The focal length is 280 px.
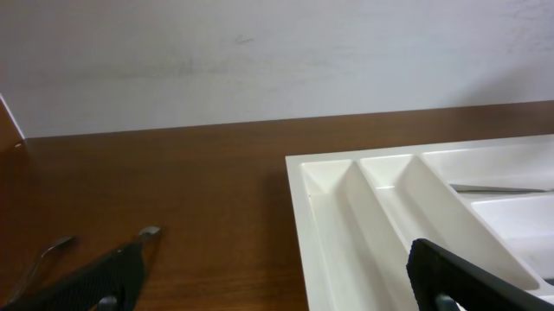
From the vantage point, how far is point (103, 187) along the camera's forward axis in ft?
1.412

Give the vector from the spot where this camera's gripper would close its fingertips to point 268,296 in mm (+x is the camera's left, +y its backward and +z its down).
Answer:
(8, -165, 97)

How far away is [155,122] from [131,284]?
56.6cm

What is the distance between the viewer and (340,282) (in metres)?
0.271

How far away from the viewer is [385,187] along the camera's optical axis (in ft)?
1.276

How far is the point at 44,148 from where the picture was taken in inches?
22.04

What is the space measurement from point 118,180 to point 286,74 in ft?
1.180

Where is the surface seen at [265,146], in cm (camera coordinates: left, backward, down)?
(2.4, -51.0, -1.8)

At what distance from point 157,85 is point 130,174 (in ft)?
0.670

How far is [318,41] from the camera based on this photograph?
54.1cm

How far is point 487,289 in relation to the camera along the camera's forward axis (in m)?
0.061

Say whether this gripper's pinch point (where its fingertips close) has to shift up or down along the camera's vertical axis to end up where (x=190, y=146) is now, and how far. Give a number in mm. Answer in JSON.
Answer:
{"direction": "up", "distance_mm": 52}

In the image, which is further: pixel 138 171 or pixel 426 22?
pixel 426 22

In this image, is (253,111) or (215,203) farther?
(253,111)

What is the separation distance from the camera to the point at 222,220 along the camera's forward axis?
35.1cm

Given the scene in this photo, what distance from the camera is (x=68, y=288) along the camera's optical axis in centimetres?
6.3

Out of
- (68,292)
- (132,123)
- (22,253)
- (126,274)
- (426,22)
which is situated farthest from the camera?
(132,123)

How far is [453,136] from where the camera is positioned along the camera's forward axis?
50.1 cm

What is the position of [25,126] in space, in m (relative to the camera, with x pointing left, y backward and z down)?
(0.534, -0.588, -0.063)

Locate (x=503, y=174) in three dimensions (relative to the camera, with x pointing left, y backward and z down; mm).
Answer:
(-316, -391, 26)

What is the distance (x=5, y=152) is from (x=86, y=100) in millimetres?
184

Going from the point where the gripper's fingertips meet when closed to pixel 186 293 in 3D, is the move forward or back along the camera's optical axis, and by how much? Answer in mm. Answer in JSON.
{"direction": "forward", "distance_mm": 172}

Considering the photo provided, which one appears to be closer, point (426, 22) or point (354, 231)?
point (354, 231)

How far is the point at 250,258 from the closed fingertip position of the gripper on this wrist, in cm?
21.9

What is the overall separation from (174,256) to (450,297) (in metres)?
0.291

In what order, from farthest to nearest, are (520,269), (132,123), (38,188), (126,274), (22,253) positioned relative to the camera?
(132,123)
(38,188)
(22,253)
(520,269)
(126,274)

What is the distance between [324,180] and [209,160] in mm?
208
